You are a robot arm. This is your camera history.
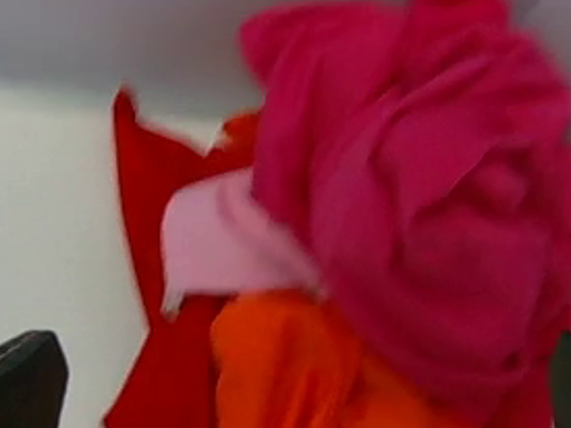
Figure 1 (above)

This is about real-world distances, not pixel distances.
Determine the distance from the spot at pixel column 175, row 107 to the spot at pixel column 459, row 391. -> About 31.6 cm.
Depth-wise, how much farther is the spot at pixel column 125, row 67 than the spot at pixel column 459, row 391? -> About 16.0 cm.
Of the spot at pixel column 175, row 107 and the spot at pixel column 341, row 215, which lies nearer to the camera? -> The spot at pixel column 341, row 215.
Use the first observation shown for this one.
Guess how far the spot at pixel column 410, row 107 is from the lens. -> About 44.0 cm.
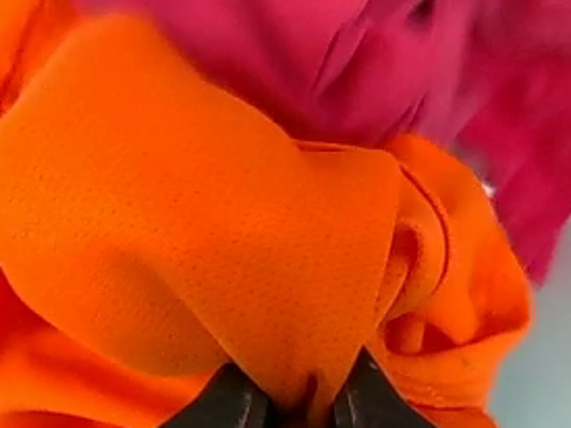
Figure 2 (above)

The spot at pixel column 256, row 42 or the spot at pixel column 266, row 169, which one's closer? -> The spot at pixel column 266, row 169.
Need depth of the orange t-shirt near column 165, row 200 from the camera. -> About 11.7 cm.
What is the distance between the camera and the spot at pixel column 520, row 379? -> About 43.1 cm.
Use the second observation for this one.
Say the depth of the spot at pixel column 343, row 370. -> About 11.5 cm.
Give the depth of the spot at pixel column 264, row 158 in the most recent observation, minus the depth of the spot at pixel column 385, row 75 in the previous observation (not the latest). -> -37.0 cm.
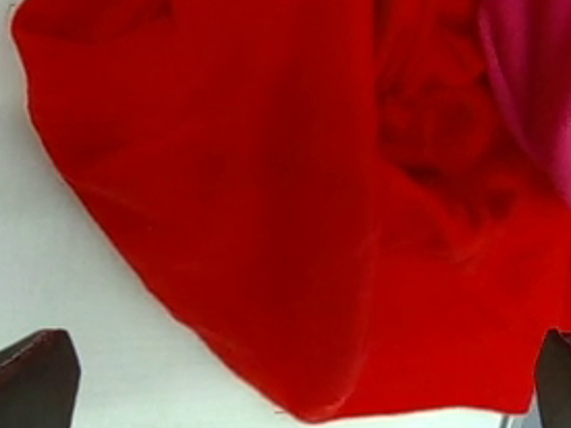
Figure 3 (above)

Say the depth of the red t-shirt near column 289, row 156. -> About 20.3 cm.
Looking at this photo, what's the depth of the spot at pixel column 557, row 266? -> About 32.2 cm.
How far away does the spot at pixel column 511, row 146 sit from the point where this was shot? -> About 28.4 cm.
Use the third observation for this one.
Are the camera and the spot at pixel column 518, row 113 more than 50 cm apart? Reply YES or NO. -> NO.
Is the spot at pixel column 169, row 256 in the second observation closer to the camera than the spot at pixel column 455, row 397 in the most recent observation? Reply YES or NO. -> YES.
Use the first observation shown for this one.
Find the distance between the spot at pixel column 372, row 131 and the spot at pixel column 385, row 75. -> About 7.7 cm.
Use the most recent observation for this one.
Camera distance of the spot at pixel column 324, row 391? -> About 26.5 cm.
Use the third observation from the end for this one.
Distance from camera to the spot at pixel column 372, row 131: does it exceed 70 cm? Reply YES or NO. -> NO.
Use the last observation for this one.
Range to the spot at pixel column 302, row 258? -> About 22.3 cm.
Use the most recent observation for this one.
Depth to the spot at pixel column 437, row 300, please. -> About 30.6 cm.
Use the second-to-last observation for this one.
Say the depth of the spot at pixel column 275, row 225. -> About 11.6 cm.
